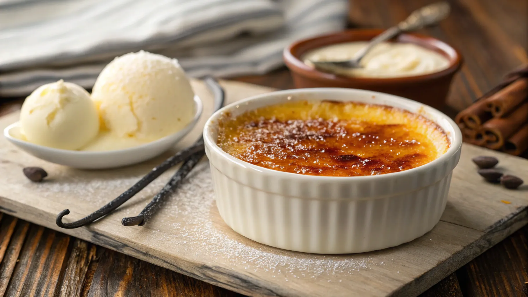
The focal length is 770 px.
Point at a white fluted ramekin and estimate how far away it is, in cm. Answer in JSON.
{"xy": [330, 195], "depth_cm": 28.1}
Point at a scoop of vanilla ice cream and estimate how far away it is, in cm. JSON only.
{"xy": [143, 96], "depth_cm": 35.3}
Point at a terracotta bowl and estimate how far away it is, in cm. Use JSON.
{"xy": [393, 86], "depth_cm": 39.9}
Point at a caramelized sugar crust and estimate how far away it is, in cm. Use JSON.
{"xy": [332, 137], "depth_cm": 32.4}
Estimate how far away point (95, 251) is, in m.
0.312
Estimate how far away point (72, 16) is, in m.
0.538
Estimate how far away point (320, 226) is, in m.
0.288
